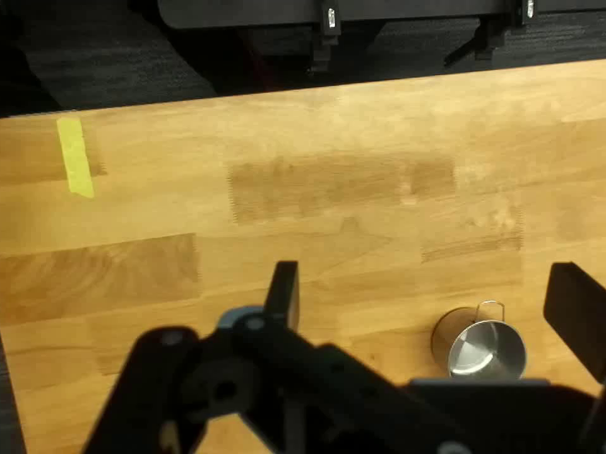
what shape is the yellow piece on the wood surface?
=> It's a thin rectangular strip.
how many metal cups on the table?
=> There is one metal cup.
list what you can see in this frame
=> A wooden tabletop, a metal cup, a strip of yellow tape, and black gripper parts.
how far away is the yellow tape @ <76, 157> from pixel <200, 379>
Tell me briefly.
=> The direct distance between pixel <200, 379> and the yellow tape @ <76, 157> works out to 19.5 inches.
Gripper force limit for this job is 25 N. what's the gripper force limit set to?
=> 25 N
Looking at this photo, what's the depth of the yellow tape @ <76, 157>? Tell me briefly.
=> From the lens, the yellow tape @ <76, 157> is about 21.0 inches away.
